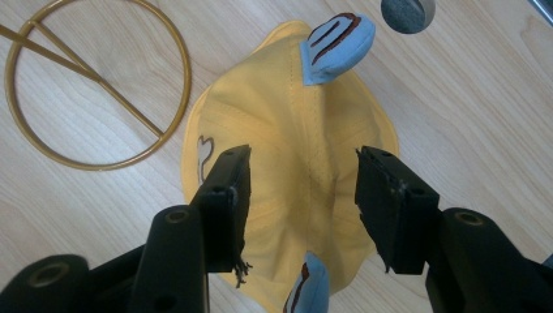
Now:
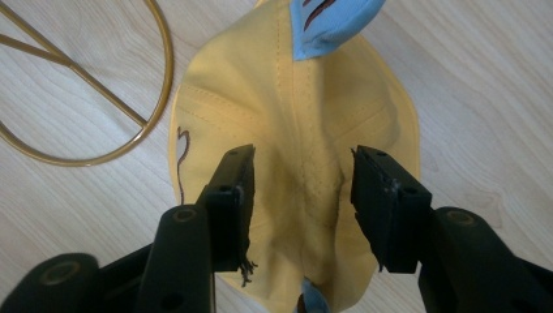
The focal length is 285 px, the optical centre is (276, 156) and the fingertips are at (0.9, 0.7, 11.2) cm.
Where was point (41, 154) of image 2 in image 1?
[62, 158]
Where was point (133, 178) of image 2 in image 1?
[146, 182]
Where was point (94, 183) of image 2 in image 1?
[110, 186]
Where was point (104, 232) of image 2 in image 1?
[115, 232]
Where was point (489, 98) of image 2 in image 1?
[456, 126]
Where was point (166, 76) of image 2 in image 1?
[184, 95]
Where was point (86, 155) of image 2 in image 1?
[106, 161]
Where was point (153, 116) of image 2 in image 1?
[169, 129]
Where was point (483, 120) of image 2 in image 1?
[451, 144]
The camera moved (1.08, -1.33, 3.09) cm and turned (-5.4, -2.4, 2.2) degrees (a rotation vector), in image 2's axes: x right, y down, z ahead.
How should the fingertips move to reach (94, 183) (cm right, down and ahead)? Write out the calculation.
Match in image 1: (110, 186)
Lens distortion: small
Corrected for the turn = (110, 186) rotated by (5.4, 2.4, -2.2) degrees = (127, 165)
Disparity in x = 127 - 94 = 33 px
Pixels from centre = 127 - 276 = -149 px
Depth = (focal length × move right - pixels from centre × move ahead) / disparity = (285 × 1.08 - (-149) × 3.09) / 33 = (307.8 - (-460.41)) / 33 = 768.21 / 33 = 23.3 cm
Right of the camera = (x - centre x) × depth / focal length = (94 - 276) × 23.3 / 285 = -14.9 cm
Down from the camera = (y - centre y) × depth / focal length = (183 - 156) × 23.3 / 285 = 2.2 cm
From the fingertips = (right, down, depth) - fingertips = (-14.9, 2.2, 23.3) - (0.9, 0.7, 11.2) = (-15.8, 1.5, 12.1) cm
Would the fingertips close on that exact spot? no
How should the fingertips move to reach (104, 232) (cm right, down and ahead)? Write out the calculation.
Match in image 1: (115, 232)
Lens distortion: small
Corrected for the turn = (115, 232) rotated by (5.4, 2.4, -2.2) degrees = (136, 208)
Disparity in x = 136 - 104 = 32 px
Pixels from centre = 136 - 276 = -140 px
Depth = (focal length × move right - pixels from centre × move ahead) / disparity = (285 × 1.08 - (-140) × 3.09) / 32 = (307.8 - (-432.6)) / 32 = 740.4 / 32 = 23.1 cm
Right of the camera = (x - centre x) × depth / focal length = (104 - 276) × 23.1 / 285 = -13.9 cm
Down from the camera = (y - centre y) × depth / focal length = (232 - 156) × 23.1 / 285 = 6.2 cm
From the fingertips = (right, down, depth) - fingertips = (-13.9, 6.2, 23.1) - (0.9, 0.7, 11.2) = (-14.8, 5.5, 11.9) cm
Would the fingertips close on that exact spot? no
